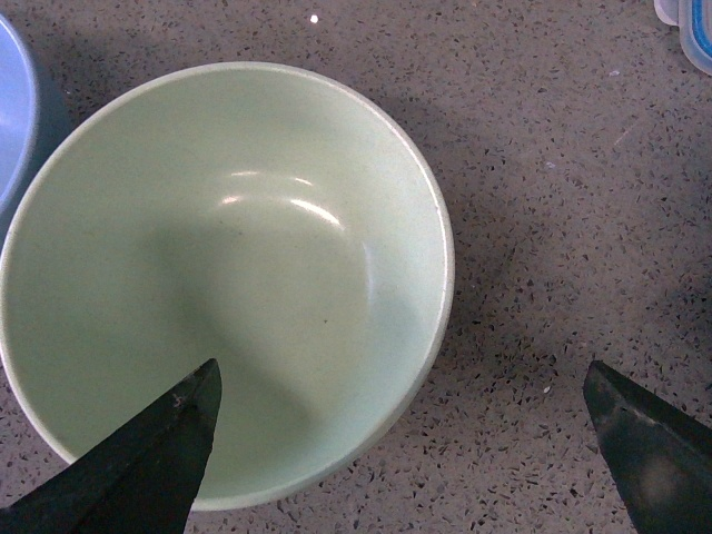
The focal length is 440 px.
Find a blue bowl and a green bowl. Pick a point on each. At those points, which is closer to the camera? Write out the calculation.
Blue bowl: at (36, 122), depth ~ 14.2 cm
Green bowl: at (240, 216), depth ~ 18.1 cm
Depths: 14.2 < 18.1
Closer to the camera: blue bowl
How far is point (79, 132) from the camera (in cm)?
14.0
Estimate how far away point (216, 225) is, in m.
0.181
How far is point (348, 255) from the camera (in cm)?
17.8
